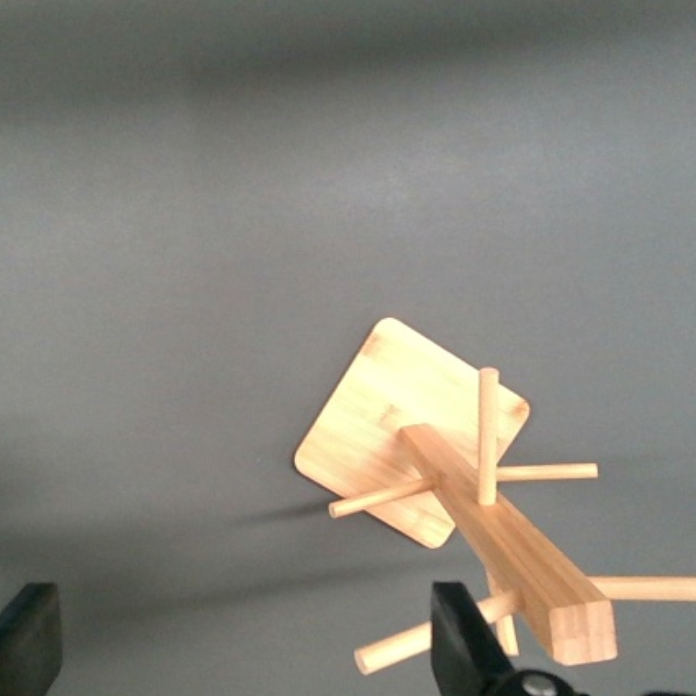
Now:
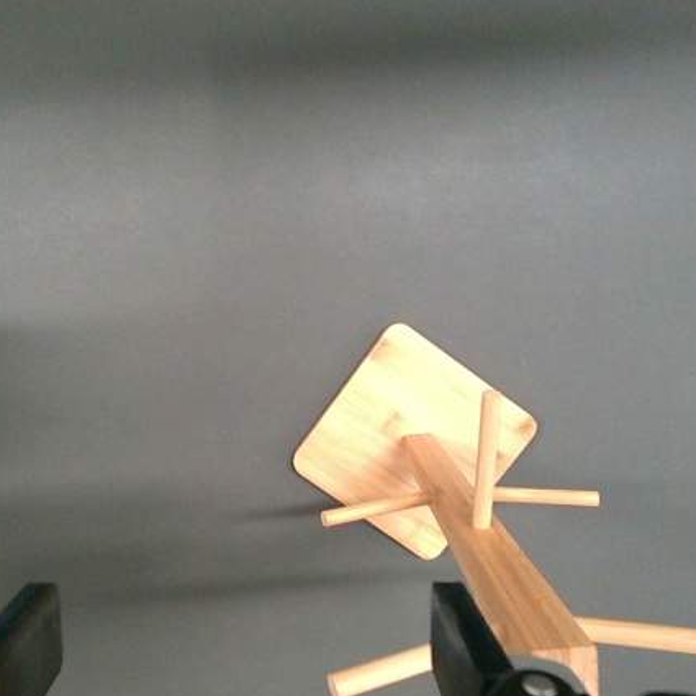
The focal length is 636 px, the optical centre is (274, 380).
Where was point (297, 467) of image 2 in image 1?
[298, 466]
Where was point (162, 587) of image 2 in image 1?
[173, 596]
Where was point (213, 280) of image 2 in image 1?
[203, 288]
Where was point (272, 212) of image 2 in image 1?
[256, 217]
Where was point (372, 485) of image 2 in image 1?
[373, 478]
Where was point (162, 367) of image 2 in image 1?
[158, 378]
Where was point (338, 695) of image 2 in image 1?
[366, 668]
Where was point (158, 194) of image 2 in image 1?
[142, 207]
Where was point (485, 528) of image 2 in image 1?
[491, 504]
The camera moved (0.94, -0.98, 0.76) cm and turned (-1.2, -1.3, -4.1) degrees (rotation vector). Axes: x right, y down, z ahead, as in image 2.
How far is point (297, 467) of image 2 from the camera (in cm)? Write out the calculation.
Same point in image 1: (298, 466)
Lens distortion: small
Without the rotation = (298, 466) rotated by (1.2, 1.3, 4.1) degrees = (307, 455)
Parallax in y = 455 - 467 = -12 px
Pixels from centre = 455 - 380 = 75 px
Depth = (focal length * move down - pixels from centre * move ahead) / parallax = (636 * (-0.98) - 75 * 0.76) / (-12) = (-623.28 - 57) / (-12) = -680.28 / (-12) = 56.7 cm
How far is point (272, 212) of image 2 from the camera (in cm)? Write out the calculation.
Same point in image 1: (256, 217)
Lens distortion: small
Without the rotation = (256, 217) rotated by (1.2, 1.3, 4.1) degrees = (283, 202)
Parallax in x = 283 - 272 = 11 px
Pixels from centre = 283 - 274 = 9 px
Depth = (focal length * move right - pixels from centre * move ahead) / parallax = (636 * 0.94 - 9 * 0.76) / 11 = (597.84 - 6.84) / 11 = 591 / 11 = 53.7 cm
